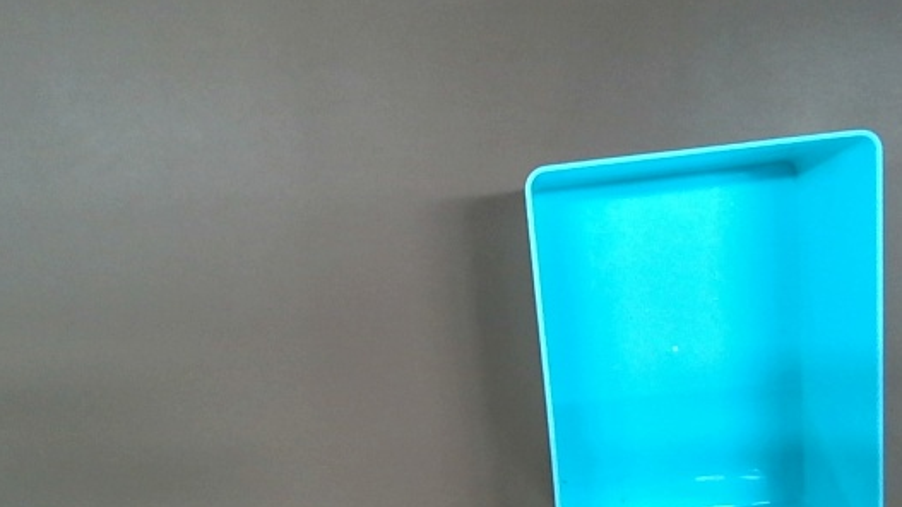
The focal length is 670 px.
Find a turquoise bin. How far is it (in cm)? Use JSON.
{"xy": [707, 276], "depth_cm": 55.2}
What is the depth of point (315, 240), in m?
0.552
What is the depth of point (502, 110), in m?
0.532
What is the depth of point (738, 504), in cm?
58.5
